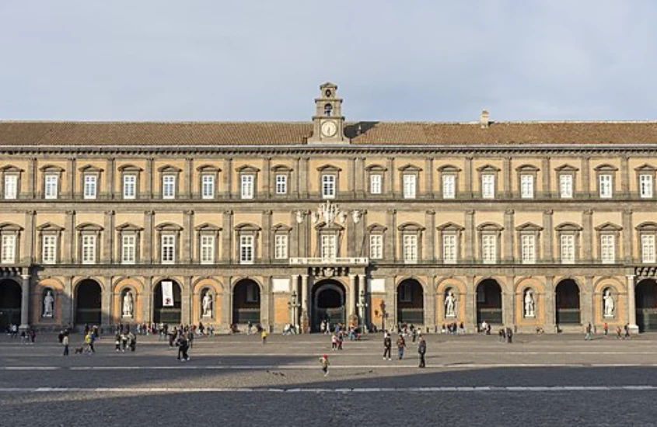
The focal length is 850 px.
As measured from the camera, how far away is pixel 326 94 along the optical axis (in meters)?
64.5

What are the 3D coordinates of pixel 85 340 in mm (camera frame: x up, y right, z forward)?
(-7401, -14168, 49688)

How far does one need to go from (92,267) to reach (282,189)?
591 inches

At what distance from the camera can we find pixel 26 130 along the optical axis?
65.4 meters

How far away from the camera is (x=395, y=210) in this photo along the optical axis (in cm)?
6266

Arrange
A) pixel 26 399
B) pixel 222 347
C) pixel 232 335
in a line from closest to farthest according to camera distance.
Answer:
pixel 26 399, pixel 222 347, pixel 232 335

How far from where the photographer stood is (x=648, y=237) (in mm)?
62500

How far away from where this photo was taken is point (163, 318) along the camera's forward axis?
6312cm

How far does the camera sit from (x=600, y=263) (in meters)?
62.1

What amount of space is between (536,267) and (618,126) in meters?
13.3

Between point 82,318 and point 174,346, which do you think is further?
point 82,318

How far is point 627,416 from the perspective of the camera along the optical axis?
2042cm

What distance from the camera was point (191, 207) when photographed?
62.8 metres

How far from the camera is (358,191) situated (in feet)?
206

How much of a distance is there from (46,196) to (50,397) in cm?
4142

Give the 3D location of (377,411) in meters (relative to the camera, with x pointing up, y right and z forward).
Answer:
(-4.95, 1.22, 21.25)

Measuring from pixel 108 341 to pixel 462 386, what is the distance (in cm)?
3153

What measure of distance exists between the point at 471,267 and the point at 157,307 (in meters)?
23.3

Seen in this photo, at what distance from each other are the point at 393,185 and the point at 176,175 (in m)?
16.0

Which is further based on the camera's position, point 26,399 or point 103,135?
point 103,135

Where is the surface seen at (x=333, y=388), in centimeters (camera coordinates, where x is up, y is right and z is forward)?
(-535, 17, 2606)

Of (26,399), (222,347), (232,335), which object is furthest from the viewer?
(232,335)

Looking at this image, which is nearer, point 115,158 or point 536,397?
point 536,397
